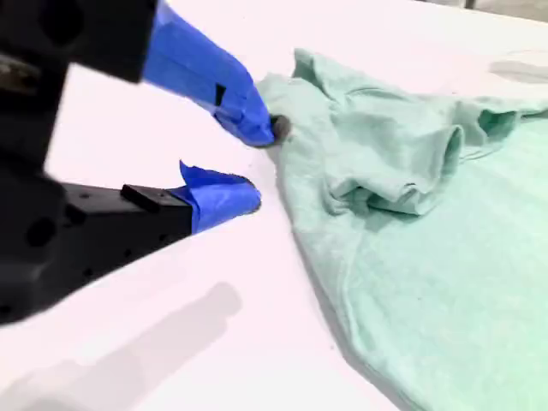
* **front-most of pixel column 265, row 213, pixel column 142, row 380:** Pixel column 142, row 380
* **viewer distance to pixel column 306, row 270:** 6.1 in
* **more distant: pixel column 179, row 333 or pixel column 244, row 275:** Pixel column 244, row 275
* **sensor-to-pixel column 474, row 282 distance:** 5.7 in
